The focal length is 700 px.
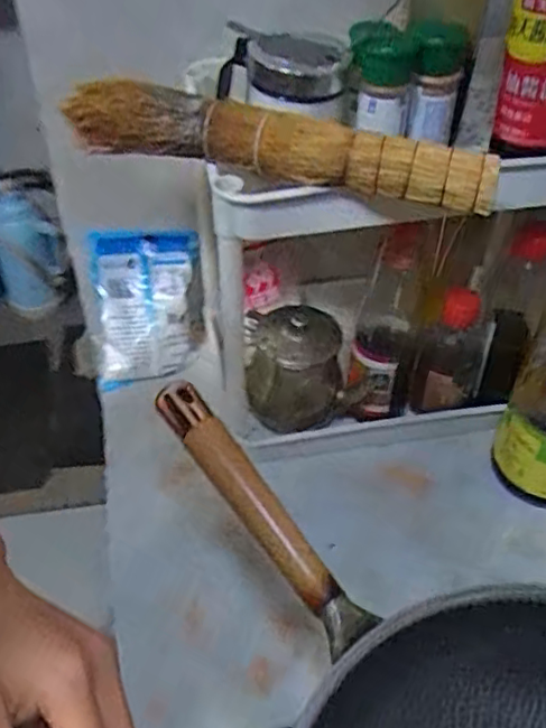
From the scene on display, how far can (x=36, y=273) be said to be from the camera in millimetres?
1792

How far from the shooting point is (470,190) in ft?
1.49

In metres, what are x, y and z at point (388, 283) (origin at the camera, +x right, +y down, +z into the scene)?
(0.121, -0.084, 0.742)

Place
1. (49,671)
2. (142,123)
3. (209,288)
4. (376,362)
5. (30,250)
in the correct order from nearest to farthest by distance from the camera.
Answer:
(49,671) → (142,123) → (376,362) → (209,288) → (30,250)

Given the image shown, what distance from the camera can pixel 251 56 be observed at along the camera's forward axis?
1.697 ft

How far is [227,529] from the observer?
0.65m

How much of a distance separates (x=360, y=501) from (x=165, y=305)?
0.943 ft

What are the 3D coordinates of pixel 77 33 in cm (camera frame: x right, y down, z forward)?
(-16.6, -28.2, 60.8)

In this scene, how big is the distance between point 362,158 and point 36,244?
1.48 m

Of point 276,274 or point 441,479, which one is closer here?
point 441,479

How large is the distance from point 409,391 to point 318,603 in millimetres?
306

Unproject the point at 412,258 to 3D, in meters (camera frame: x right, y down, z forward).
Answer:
(0.134, -0.102, 0.684)

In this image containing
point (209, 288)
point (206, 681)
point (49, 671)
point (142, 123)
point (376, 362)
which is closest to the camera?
point (49, 671)

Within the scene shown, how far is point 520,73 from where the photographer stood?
21.16 inches

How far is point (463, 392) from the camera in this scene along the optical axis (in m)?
0.70

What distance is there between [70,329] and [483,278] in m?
1.34

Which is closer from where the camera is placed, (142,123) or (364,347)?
(142,123)

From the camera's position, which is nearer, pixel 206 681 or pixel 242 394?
pixel 206 681

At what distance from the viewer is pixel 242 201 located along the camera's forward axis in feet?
1.56

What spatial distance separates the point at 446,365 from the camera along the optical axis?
2.224 ft

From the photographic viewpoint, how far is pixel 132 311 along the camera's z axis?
2.438 ft

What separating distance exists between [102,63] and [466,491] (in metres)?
0.52

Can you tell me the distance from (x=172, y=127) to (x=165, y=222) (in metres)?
0.24
